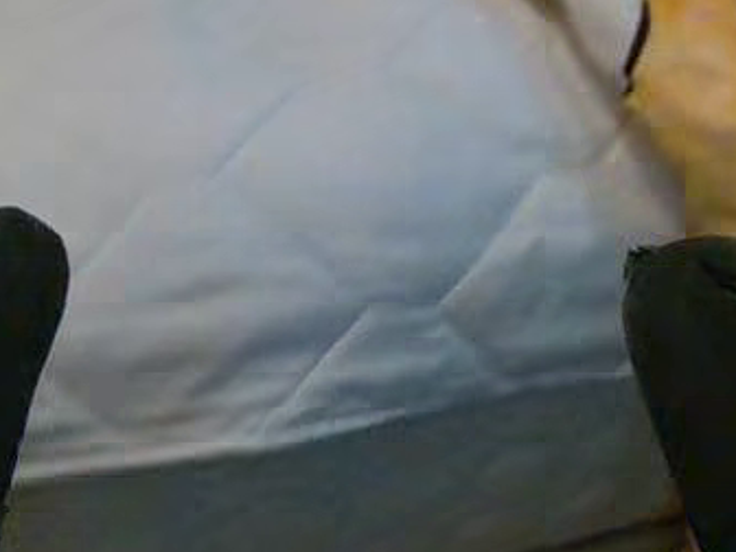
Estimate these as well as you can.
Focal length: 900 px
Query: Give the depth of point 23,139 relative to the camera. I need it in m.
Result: 0.404 metres
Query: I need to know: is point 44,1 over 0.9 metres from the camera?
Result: no
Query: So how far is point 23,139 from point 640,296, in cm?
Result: 36.4 centimetres
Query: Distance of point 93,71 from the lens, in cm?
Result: 43.6 centimetres
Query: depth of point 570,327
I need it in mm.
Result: 455 millimetres
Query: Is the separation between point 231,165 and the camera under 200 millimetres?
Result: no
